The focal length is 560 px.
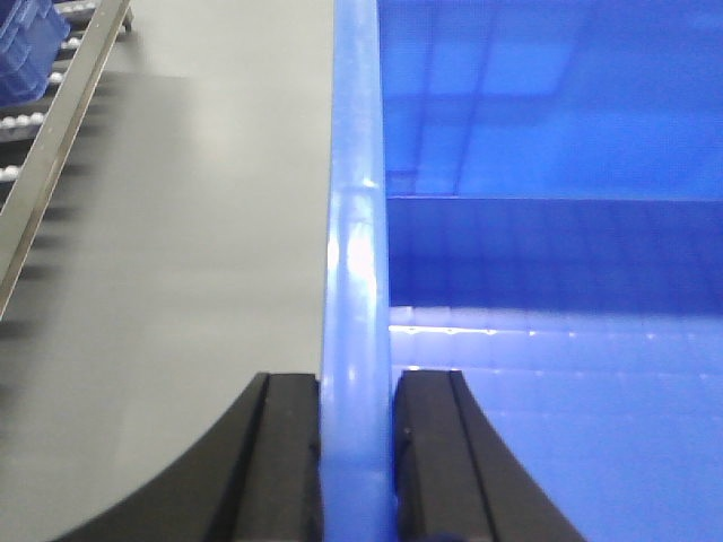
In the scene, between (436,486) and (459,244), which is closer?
(436,486)

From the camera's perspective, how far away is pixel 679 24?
0.25 meters

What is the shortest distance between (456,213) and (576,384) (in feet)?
0.38

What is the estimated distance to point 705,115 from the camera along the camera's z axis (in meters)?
0.29

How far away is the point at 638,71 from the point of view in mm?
268

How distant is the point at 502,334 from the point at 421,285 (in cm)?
5.3

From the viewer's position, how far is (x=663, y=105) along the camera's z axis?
0.940 feet

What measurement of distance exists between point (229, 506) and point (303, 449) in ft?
0.06

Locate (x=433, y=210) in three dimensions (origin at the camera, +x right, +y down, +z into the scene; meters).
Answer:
(0.051, -0.023, 0.343)

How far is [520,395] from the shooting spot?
0.29 m

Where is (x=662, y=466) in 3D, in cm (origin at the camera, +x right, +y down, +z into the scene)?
(14.7, 10.3, 26.7)

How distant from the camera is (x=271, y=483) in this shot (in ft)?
0.27

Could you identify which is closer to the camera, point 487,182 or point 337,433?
point 337,433

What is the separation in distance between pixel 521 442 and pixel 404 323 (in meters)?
0.08

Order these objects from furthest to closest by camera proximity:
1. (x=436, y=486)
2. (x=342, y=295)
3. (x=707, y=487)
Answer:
(x=707, y=487)
(x=342, y=295)
(x=436, y=486)

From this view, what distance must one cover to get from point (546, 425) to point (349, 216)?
0.21 meters

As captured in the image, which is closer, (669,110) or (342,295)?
(342,295)

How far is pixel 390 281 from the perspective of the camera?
0.32 metres

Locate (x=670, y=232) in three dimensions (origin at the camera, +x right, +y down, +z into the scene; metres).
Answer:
(0.191, -0.010, 0.338)

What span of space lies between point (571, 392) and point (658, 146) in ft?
0.47

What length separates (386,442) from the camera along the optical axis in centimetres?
10.7

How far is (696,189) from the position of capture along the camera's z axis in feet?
1.11

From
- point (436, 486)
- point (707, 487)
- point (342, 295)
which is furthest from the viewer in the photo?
point (707, 487)
